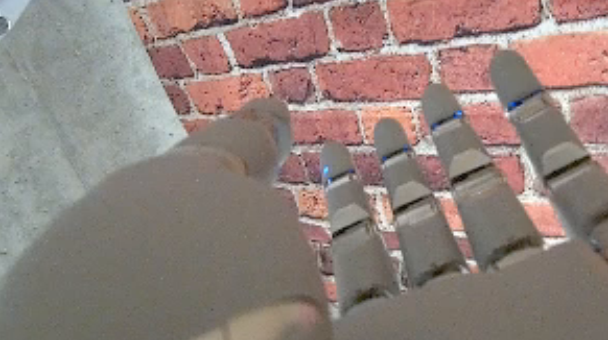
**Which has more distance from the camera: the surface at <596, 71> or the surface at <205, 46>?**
The surface at <205, 46>.

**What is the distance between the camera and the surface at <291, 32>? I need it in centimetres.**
About 67.4 cm.

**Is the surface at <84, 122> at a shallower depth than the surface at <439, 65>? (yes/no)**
No.

